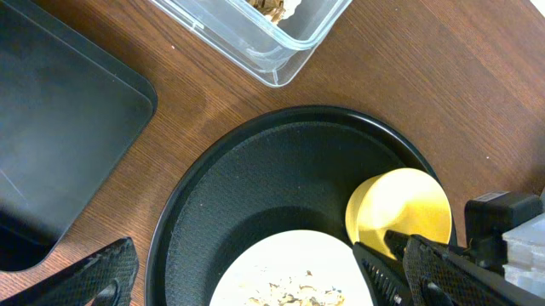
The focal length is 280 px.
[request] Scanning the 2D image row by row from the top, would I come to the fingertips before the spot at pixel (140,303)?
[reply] Yes.
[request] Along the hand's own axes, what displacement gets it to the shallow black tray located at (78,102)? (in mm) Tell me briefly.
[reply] Shift 184 mm left, 2 mm up and 183 mm forward.
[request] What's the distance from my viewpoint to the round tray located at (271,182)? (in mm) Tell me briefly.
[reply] About 307 mm from the camera.
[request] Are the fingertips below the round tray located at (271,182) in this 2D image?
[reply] Yes.
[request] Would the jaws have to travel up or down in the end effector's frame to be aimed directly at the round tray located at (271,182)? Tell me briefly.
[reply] Shift down.
